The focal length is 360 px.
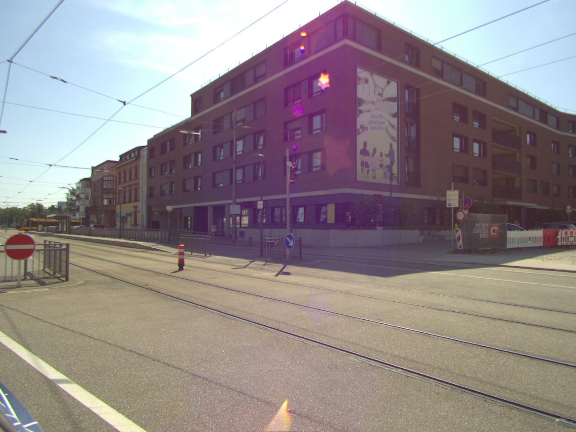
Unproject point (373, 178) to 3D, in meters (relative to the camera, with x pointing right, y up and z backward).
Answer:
(6.52, 2.78, -27.46)

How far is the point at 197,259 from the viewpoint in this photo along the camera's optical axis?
16.7m

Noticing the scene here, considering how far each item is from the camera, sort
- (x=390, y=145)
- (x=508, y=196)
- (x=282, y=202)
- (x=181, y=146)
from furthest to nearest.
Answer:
(x=181, y=146)
(x=508, y=196)
(x=282, y=202)
(x=390, y=145)

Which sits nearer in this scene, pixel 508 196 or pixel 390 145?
pixel 390 145

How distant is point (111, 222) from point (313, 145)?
59.1 metres

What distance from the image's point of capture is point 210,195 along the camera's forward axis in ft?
133

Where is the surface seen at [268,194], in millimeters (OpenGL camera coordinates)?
(-1782, 1841, -32304)

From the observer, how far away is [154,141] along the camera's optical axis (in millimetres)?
53710

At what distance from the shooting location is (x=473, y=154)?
37.0 meters

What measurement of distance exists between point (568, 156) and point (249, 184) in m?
47.2

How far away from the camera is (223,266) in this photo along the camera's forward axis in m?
13.4

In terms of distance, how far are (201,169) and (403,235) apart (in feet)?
83.6

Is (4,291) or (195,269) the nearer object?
(4,291)

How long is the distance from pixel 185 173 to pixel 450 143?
3048 centimetres

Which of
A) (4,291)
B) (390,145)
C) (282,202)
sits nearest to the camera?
(4,291)

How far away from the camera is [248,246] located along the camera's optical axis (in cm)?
2800

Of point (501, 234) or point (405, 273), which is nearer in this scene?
point (405, 273)

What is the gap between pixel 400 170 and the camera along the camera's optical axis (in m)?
29.4

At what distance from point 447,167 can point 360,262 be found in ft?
74.8

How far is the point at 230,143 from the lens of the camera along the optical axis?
124ft

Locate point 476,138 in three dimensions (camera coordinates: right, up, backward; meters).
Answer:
(19.28, 7.70, -36.84)

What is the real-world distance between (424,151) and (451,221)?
20.8 ft

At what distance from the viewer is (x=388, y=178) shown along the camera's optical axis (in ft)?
93.6
